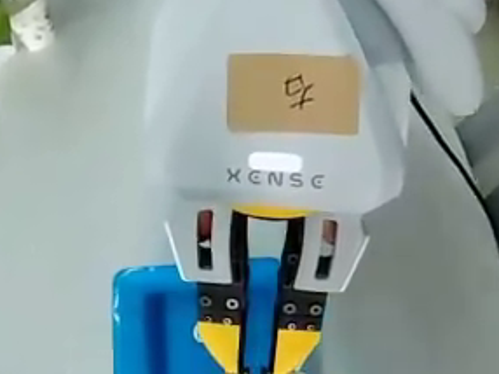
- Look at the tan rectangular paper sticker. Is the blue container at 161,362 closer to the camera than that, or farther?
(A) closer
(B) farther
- B
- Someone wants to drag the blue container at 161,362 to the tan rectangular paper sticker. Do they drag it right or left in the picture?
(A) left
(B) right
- B
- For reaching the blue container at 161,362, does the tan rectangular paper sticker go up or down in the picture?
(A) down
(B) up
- A
